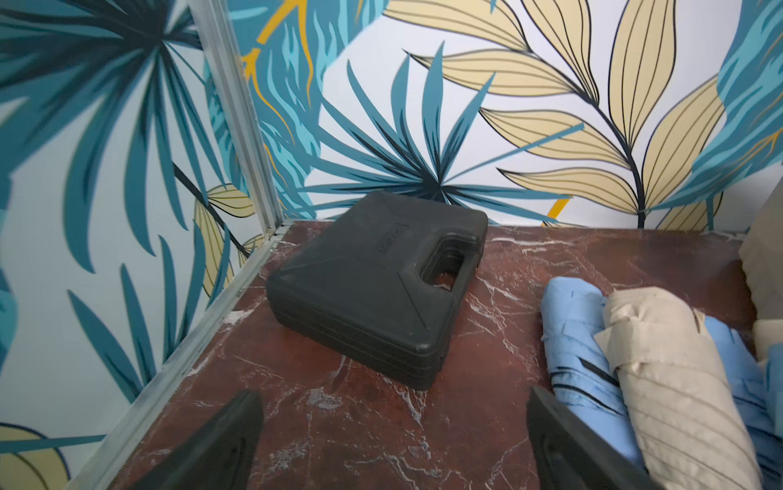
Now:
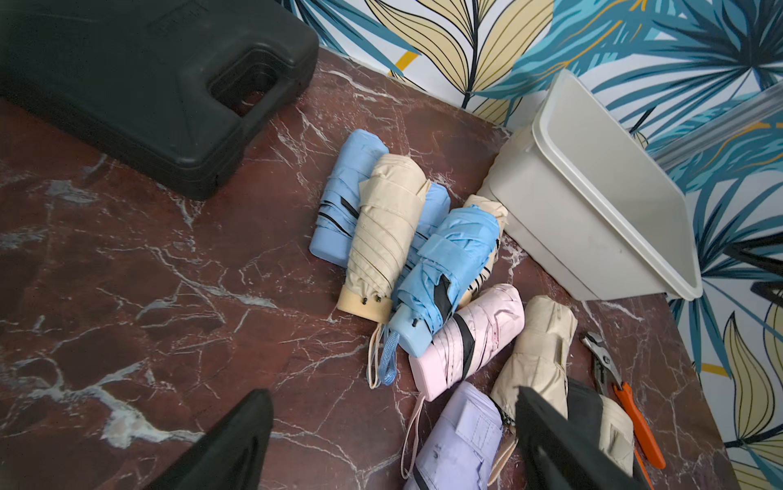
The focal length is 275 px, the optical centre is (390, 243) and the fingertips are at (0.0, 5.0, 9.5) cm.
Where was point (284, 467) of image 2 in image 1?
out of view
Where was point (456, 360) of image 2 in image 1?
out of view
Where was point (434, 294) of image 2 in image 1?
out of view
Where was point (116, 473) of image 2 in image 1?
out of view
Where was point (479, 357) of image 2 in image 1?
out of view
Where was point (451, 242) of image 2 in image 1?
out of view
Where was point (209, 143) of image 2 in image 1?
[438, 323]
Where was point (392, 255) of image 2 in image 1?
[731, 441]
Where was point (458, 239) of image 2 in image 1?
out of view
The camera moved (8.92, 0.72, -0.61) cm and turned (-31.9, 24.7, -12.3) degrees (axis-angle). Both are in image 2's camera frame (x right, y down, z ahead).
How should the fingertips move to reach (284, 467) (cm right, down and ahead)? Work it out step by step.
Same point in image 1: out of view, so can't triangulate
Depth by eye ≈ 22.6 cm
Right of the camera ≈ -8.7 cm
Down from the camera ≈ 17.3 cm
Offset = (right, down, depth) − fingertips = (-8.7, 17.3, 22.6) − (0.0, 5.0, 9.5) = (-8.7, 12.3, 13.1) cm
Is that point where the fingertips would close? no
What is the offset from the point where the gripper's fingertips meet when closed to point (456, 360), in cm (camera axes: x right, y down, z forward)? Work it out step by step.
Same point in image 1: out of view, so can't triangulate
Depth by eye ≈ 28.6 cm
Right of the camera ≈ 6.9 cm
Down from the camera ≈ 11.4 cm
Offset = (right, down, depth) − fingertips = (6.9, 11.4, 28.6) − (0.0, 5.0, 9.5) = (6.9, 6.4, 19.1) cm
Is that point where the fingertips would close? no
